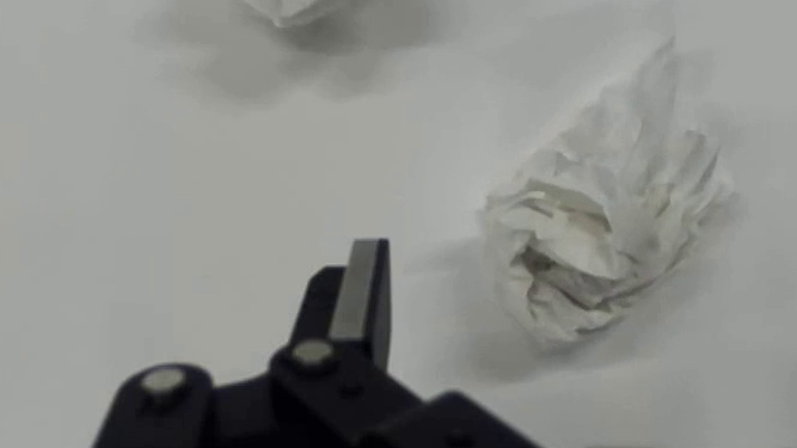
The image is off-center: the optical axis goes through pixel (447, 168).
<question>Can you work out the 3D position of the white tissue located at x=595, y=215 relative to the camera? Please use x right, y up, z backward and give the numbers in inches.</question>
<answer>[1.3, -0.4, -7.0]</answer>
